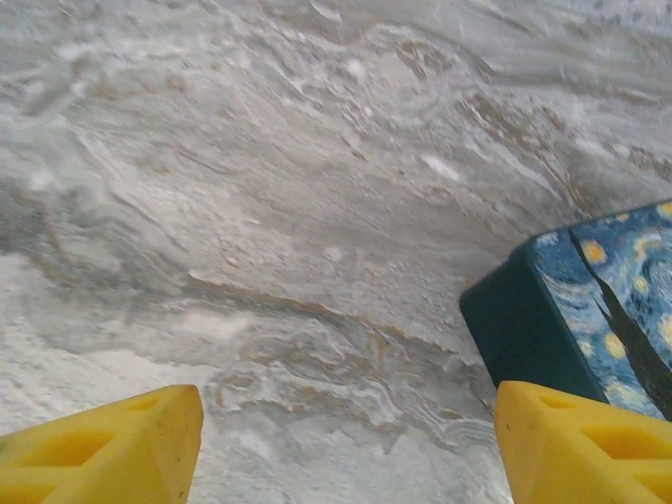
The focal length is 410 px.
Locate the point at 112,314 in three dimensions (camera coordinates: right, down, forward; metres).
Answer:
(-0.120, 0.032, 0.215)

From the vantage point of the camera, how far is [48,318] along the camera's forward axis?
207 mm

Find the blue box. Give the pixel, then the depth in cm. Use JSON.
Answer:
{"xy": [588, 316], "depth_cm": 18.8}

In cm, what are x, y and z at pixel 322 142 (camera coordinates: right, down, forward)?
(-1.3, -7.9, 29.6)

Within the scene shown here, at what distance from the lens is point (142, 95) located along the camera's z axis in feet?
0.92

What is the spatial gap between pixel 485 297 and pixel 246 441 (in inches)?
5.87

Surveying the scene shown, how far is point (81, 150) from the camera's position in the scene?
0.25 metres

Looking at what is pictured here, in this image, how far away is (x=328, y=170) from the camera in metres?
0.29

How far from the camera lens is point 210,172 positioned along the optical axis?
0.27 m

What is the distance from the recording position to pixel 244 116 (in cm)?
29.1

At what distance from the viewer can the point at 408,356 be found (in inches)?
9.44

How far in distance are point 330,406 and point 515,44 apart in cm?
38.4

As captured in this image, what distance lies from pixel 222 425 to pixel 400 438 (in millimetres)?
93

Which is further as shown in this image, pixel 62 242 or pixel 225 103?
pixel 225 103

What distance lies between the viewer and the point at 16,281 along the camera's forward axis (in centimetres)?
21.1

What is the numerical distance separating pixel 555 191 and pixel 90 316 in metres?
0.33

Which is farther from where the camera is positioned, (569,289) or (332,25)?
(332,25)

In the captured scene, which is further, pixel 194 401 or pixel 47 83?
pixel 47 83
